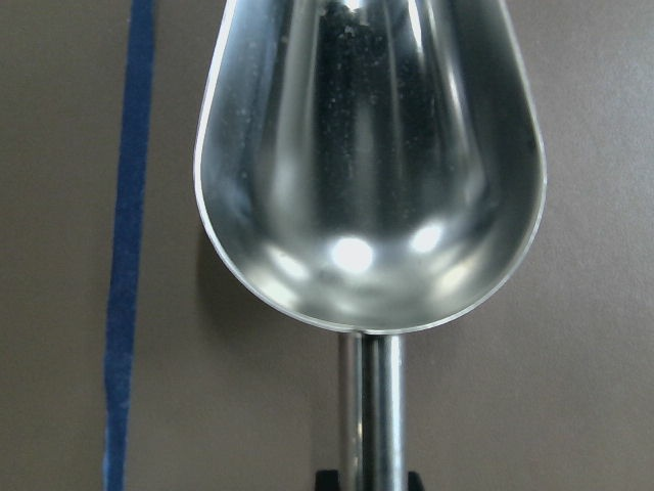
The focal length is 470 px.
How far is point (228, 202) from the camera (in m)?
0.151
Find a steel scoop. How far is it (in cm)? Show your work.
Position in the image: (371, 163)
Edge pixels: (214, 245), (528, 245)
Apparent span = 528 - 214 = 314 px
True span ≈ 10.2 cm
Distance = focal length · true span / apparent span = 470 · 10.2 / 314 = 15.3 cm
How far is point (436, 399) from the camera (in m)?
0.172
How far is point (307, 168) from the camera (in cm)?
15.8
